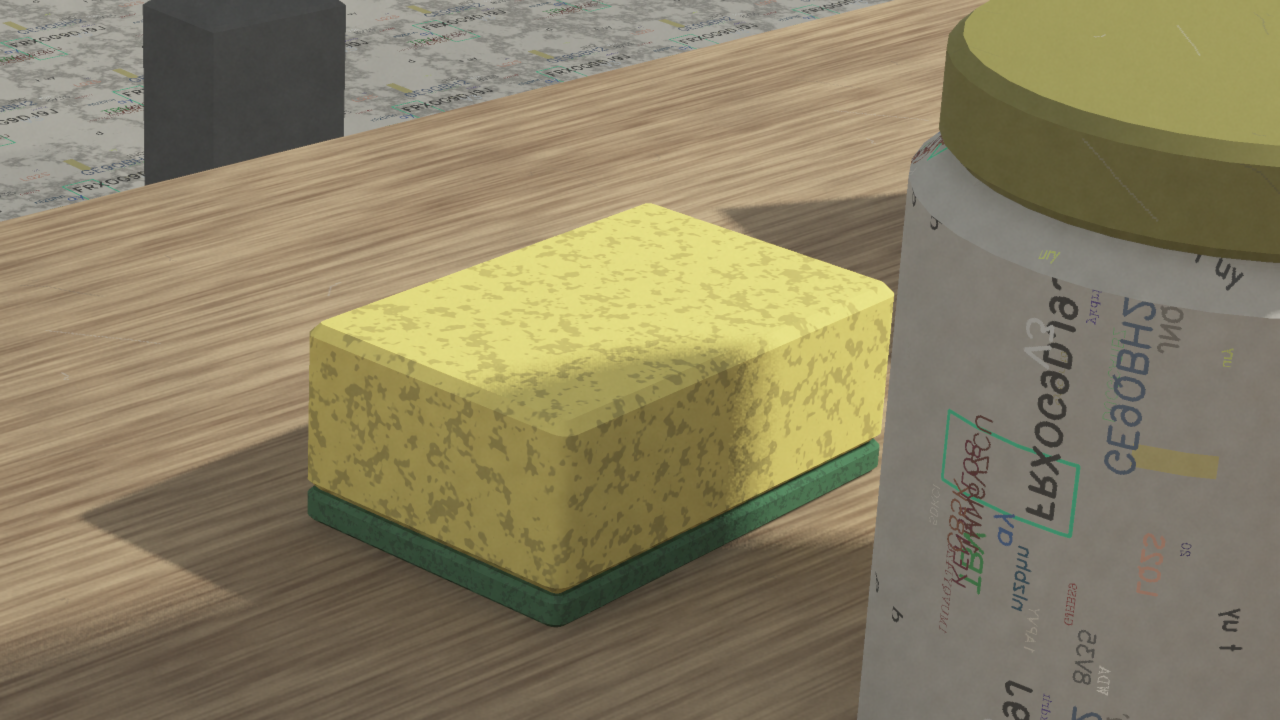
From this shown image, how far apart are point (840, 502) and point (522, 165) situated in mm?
191

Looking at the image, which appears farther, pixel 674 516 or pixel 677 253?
pixel 677 253

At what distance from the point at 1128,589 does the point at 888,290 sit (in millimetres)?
195

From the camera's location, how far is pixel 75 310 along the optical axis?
641 millimetres

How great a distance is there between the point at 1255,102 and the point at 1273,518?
0.169 ft

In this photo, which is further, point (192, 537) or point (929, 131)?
point (929, 131)

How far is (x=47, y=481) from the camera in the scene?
1.854 feet

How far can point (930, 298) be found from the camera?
15.63 inches

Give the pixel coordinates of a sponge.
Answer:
(595,408)

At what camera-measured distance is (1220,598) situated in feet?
1.256

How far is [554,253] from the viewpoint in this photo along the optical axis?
58.0cm

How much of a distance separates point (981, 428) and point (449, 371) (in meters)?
0.155

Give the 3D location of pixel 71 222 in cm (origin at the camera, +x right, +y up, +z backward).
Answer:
(-12.8, 3.1, -68.8)

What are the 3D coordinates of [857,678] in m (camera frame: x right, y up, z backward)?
(0.036, -0.053, -0.513)

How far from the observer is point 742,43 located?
841 mm

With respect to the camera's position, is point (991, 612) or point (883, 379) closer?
point (991, 612)

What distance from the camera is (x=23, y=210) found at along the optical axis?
10.798 feet

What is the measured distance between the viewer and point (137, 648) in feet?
1.670
